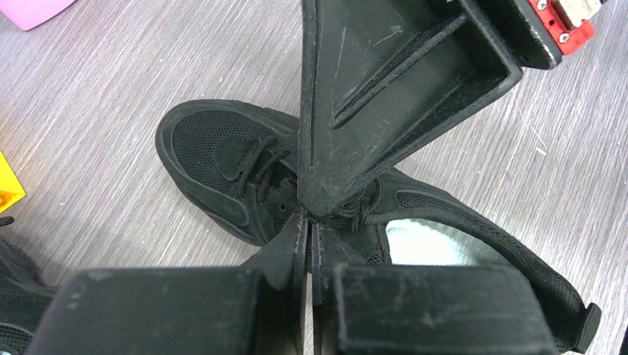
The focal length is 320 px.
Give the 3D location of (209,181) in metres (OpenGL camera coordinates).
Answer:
(-0.067, -0.002, -0.207)

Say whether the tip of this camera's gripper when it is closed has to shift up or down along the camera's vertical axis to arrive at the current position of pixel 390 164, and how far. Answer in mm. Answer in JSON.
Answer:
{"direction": "up", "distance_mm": 23}

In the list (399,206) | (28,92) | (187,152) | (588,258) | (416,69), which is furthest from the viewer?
(28,92)

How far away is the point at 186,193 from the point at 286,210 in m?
0.085

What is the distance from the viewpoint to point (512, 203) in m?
0.252

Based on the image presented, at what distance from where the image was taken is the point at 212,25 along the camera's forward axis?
0.306 m

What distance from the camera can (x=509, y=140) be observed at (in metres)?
0.264

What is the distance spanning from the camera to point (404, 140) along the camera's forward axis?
0.350ft

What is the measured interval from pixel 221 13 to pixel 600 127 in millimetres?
351

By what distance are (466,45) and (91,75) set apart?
0.336m

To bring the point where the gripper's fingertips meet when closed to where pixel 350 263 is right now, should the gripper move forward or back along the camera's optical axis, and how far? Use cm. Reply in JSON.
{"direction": "back", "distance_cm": 6.5}

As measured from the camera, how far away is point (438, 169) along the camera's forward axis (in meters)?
0.262

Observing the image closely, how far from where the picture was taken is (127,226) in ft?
0.874

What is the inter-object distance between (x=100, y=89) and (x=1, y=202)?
0.125m

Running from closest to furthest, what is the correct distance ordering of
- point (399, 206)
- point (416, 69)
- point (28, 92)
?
1. point (416, 69)
2. point (399, 206)
3. point (28, 92)

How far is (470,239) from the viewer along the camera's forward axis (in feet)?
0.657

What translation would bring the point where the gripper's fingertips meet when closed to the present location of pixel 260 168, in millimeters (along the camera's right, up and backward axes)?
(-30, 25, -48)

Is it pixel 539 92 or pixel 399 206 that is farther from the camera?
pixel 539 92

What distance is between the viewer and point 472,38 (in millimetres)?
88

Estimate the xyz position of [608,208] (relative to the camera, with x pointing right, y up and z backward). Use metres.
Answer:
(0.230, -0.023, -0.247)

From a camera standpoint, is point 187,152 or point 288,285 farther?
point 187,152

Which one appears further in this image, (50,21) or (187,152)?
(50,21)

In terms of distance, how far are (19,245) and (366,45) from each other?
0.330 meters

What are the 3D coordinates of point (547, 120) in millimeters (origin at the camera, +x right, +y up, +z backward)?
(196, 48, -266)

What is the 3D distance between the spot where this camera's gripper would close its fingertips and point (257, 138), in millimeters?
77

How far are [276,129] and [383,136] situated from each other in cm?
11.3

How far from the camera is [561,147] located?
26.0 centimetres
